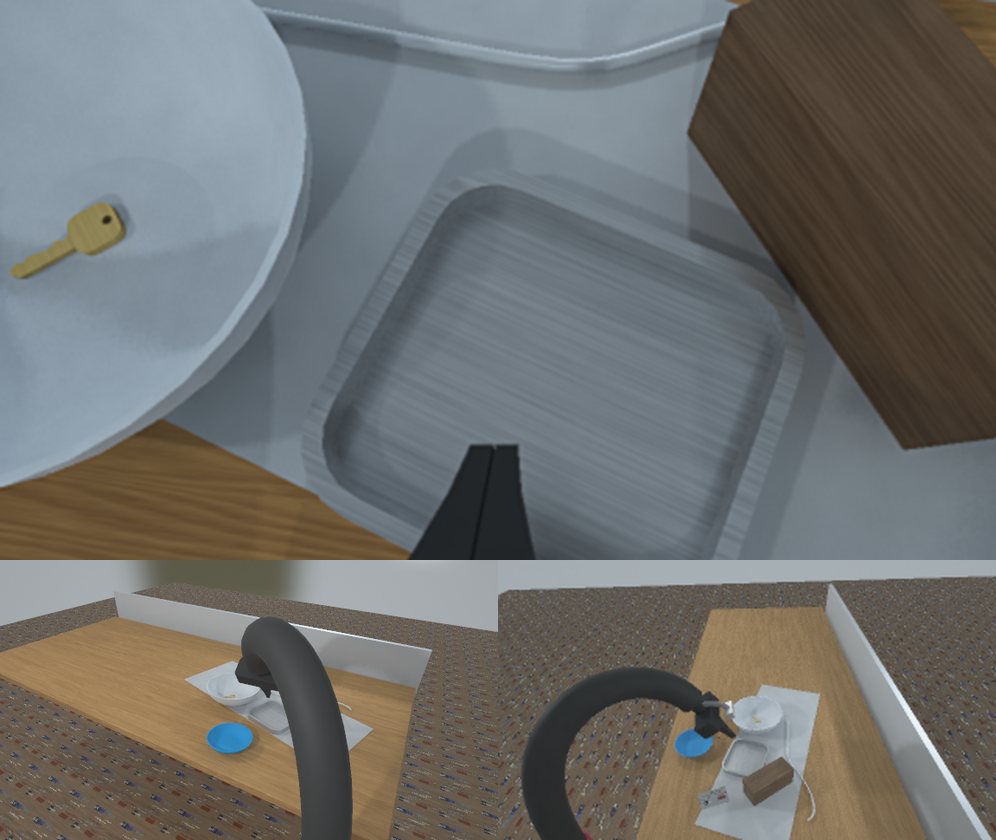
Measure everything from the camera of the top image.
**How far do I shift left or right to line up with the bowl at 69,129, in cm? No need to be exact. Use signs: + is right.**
-19

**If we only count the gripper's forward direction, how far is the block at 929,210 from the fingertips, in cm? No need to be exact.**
7

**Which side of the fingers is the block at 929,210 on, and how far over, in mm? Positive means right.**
+114

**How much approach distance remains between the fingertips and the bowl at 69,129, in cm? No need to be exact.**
16

